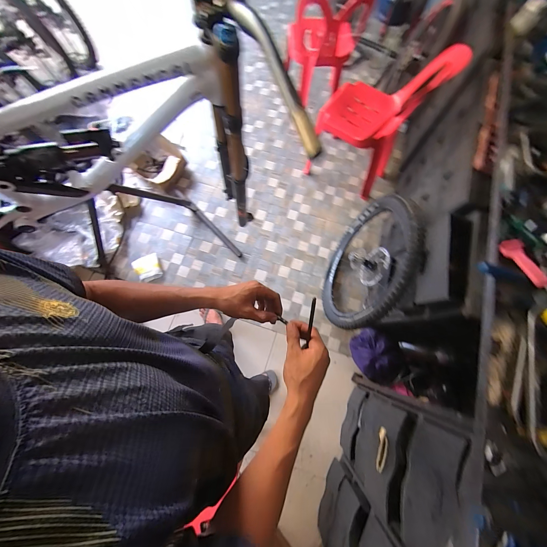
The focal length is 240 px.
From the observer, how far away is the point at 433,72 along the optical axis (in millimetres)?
1128

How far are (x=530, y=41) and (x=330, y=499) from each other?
198.7 centimetres

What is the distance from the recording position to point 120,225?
151.8 cm

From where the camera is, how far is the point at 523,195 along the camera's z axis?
62.8 cm

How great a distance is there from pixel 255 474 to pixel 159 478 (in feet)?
0.709

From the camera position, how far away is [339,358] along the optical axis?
135.2 centimetres

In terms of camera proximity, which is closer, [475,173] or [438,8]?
[475,173]

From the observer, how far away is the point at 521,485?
0.483m

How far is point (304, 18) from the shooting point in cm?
141.9

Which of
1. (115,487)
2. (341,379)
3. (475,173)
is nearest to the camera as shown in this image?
(115,487)

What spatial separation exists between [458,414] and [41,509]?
0.780 m

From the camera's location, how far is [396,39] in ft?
5.327

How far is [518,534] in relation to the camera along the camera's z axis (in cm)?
44.1

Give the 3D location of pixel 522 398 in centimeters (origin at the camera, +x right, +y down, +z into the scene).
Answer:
(49.9, 25.1, 48.5)

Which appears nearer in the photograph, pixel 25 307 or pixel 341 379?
pixel 25 307

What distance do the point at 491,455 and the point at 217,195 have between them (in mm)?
1683

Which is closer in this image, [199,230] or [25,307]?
[25,307]

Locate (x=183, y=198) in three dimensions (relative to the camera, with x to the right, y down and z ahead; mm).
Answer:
(-583, -487, 1567)

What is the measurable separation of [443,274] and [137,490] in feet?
2.916

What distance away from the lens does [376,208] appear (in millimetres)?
1247

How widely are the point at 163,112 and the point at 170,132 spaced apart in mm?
1261

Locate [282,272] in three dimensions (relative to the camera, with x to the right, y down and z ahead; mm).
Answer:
(57, -5, 1496)

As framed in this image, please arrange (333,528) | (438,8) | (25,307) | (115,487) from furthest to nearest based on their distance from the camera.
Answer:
(438,8)
(333,528)
(25,307)
(115,487)
